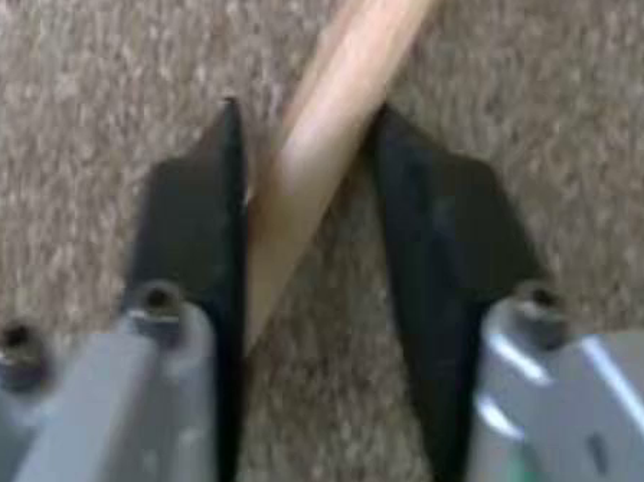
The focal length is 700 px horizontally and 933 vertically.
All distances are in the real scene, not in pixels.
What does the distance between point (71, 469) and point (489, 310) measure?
0.049 meters

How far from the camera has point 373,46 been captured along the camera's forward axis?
11.2 cm

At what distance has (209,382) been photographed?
0.263 ft

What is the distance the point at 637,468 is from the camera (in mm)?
67

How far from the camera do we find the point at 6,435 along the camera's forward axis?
2.79 inches

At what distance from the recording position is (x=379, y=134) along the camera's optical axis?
0.375 feet

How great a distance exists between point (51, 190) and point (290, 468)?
0.059 m

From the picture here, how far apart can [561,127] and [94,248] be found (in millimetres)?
84

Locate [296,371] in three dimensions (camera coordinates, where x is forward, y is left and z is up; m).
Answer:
(0.124, 0.005, -0.017)

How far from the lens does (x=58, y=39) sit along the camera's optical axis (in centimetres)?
13.2

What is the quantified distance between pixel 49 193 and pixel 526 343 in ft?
0.296

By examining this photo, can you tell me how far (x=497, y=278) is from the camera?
8.8cm

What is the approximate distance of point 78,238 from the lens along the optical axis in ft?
0.420

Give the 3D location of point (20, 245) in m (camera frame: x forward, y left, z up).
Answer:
(0.129, 0.058, -0.001)

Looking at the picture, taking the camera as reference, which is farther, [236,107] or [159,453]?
[236,107]

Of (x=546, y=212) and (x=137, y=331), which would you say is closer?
(x=137, y=331)

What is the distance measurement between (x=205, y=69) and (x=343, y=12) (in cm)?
2.8

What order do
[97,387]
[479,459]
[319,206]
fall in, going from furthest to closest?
1. [319,206]
2. [479,459]
3. [97,387]

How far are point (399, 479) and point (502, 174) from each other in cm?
4.2

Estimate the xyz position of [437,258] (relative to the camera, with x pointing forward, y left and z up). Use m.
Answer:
(0.093, -0.015, -0.001)

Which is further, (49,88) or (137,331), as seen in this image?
(49,88)

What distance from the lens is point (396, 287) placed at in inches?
4.29

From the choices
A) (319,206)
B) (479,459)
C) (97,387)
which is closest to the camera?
(97,387)
